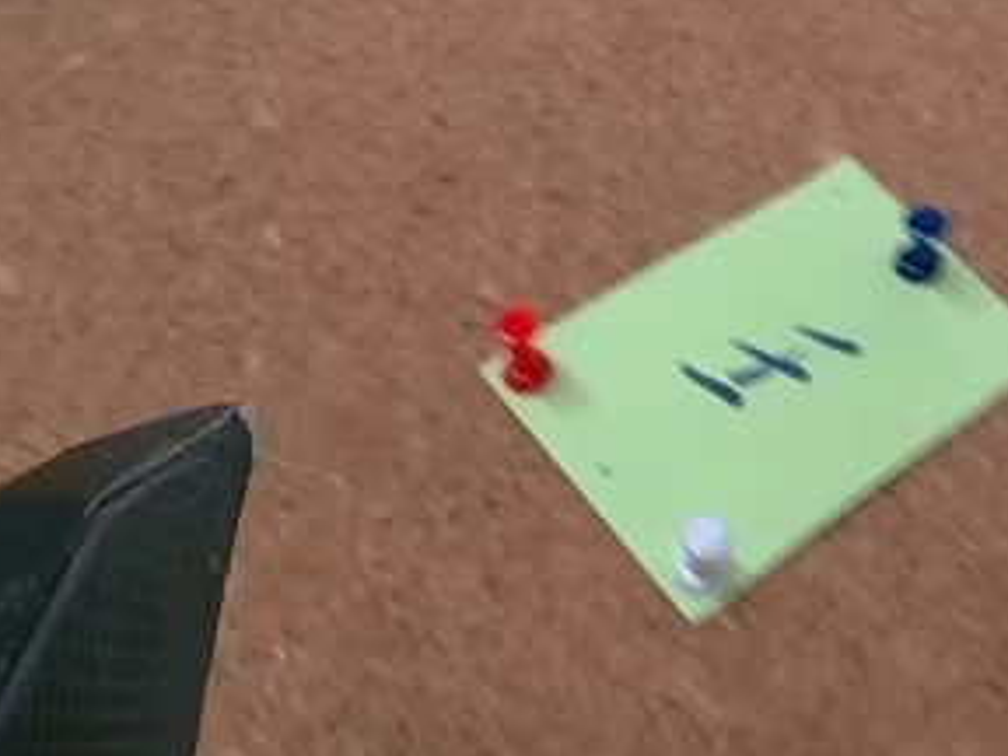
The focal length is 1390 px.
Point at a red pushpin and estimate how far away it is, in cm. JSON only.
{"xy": [519, 348], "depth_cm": 20.3}
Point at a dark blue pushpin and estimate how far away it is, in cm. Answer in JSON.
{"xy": [922, 246], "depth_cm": 21.7}
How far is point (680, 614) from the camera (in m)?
0.185
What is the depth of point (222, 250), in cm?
21.5
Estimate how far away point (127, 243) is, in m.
0.215
